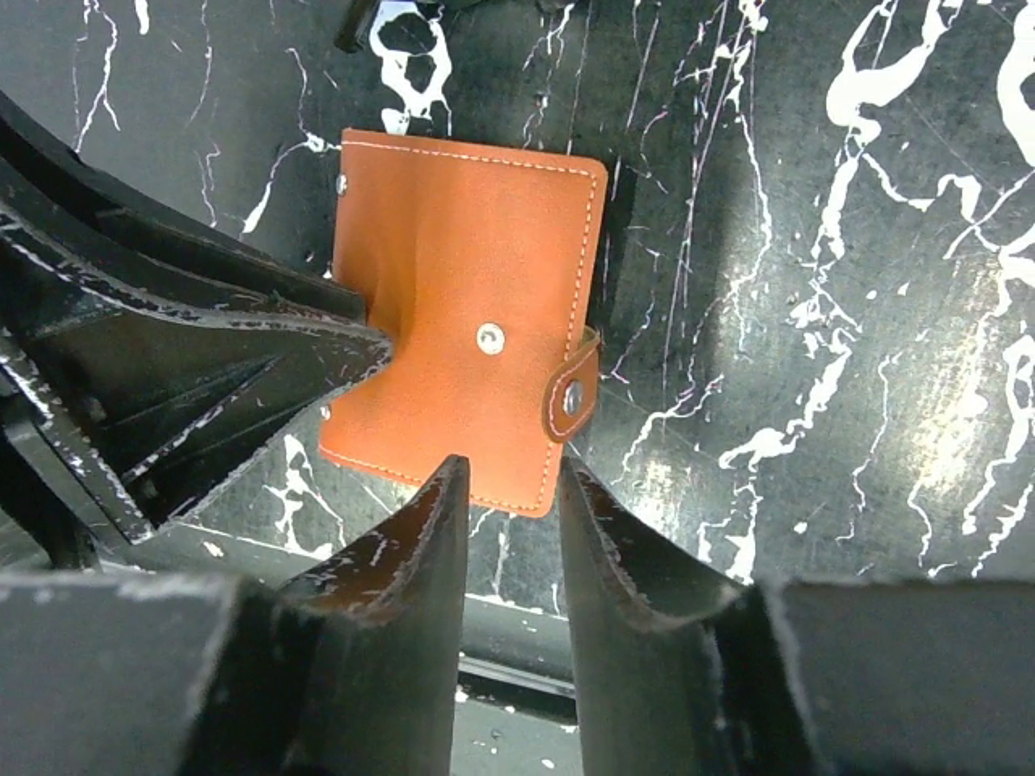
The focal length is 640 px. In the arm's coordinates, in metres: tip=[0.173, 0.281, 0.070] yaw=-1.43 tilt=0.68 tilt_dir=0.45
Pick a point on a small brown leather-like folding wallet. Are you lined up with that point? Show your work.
Small brown leather-like folding wallet: at (464, 241)
Spot straight below the gripper: (550, 432)
Gap right in the picture ≈ -0.025 m
Gap up in the picture ≈ 0.054 m
Picture right, in the arm's axes = (cos(yaw), sin(yaw)) = (cos(-1.43), sin(-1.43)) = (0.140, -0.990)
Picture up, in the arm's axes = (-sin(yaw), cos(yaw)) = (0.990, 0.140)
Move = gap right × picture right + gap up × picture up = -0.025 × (0.140, -0.990) + 0.054 × (0.990, 0.140) = (0.050, 0.032) m
New position = tip + move = (0.173, 0.281) + (0.050, 0.032) = (0.223, 0.313) m
Length of the move = √(0.050² + 0.032²) = 0.059 m
Lined up (within 0.02 m)? 0.059 ≥ 0.02, so no
